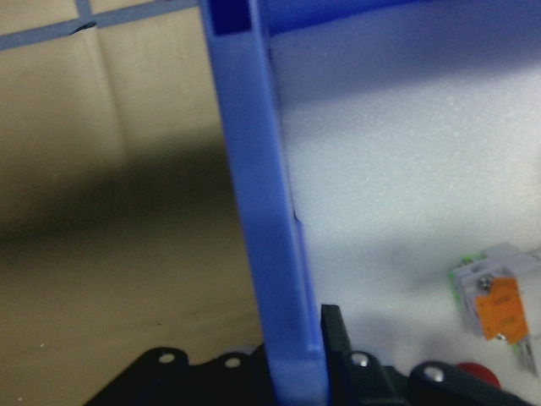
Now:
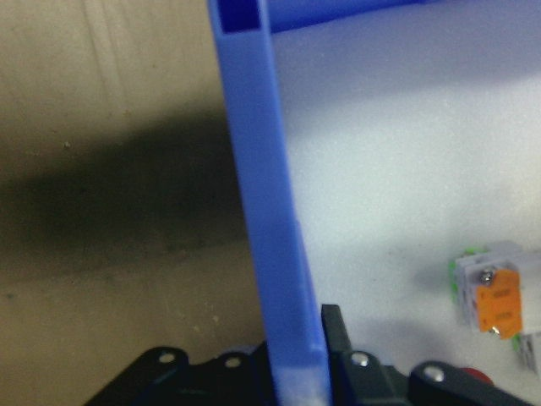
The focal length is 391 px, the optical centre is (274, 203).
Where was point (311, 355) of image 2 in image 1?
moved
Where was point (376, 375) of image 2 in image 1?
on the gripper
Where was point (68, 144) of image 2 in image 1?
hidden
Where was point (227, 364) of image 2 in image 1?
on the gripper
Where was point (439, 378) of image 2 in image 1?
on the gripper
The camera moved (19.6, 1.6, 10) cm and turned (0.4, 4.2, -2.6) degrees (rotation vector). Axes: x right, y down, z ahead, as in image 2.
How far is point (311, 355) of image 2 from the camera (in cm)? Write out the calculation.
Match in image 1: it moved, so can't triangulate
Depth ≈ 11.0 cm
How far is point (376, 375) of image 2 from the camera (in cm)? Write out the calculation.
Match in image 1: it moves with the camera, so can't triangulate
Depth ≈ 10.4 cm
